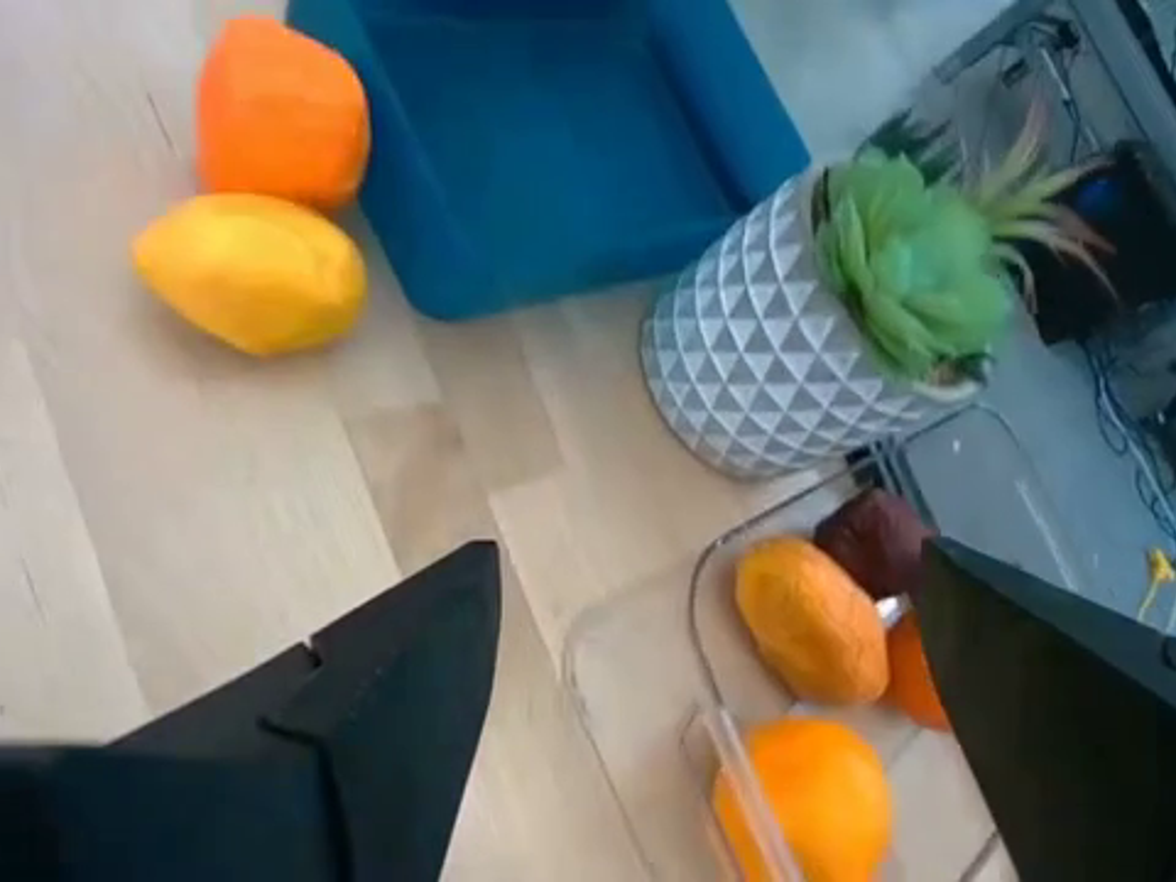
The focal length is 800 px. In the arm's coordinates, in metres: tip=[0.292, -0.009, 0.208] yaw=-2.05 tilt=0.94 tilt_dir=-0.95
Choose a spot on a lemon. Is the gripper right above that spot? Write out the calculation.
Lemon: at (251, 273)
Going straight down, the gripper lands at: (334, 718)
Offset right in the picture ~ -0.063 m
Offset up in the picture ~ 0.138 m
Picture right, in the arm's axes = (cos(yaw), sin(yaw)) = (cos(-2.05), sin(-2.05)) = (-0.461, -0.887)
Picture up, in the arm's axes = (-sin(yaw), cos(yaw)) = (0.887, -0.461)
Move = offset right * picture right + offset up * picture up = -0.063 * (-0.461, -0.887) + 0.138 * (0.887, -0.461) = (0.151, -0.008) m
Goal = tip + move = (0.292, -0.009) + (0.151, -0.008) = (0.443, -0.017) m
Distance to move = sqrt(0.151**2 + (-0.008)**2) = 0.151 m
Lined up (within 0.02 m)? 0.151 >= 0.02, so no
